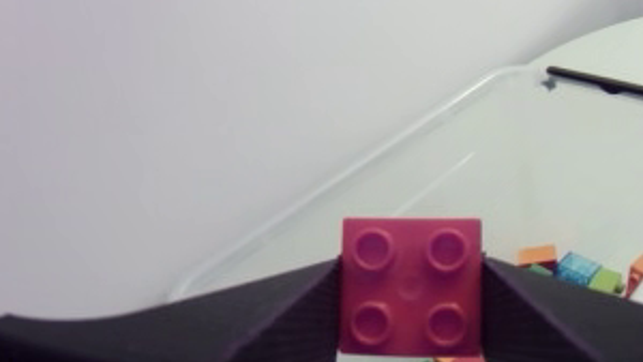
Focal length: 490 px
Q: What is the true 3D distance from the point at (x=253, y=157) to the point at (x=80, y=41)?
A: 9.1 inches
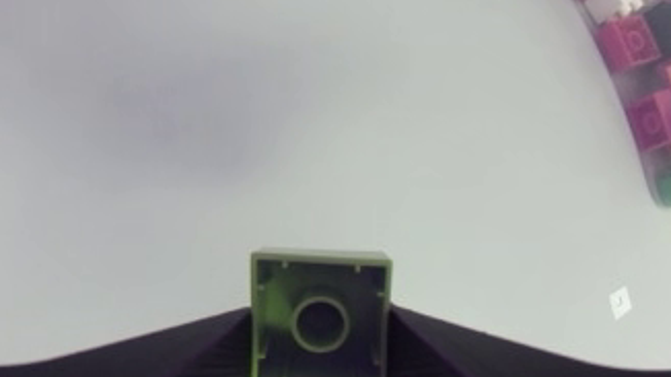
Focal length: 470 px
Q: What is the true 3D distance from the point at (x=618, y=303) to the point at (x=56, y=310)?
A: 12.3 inches
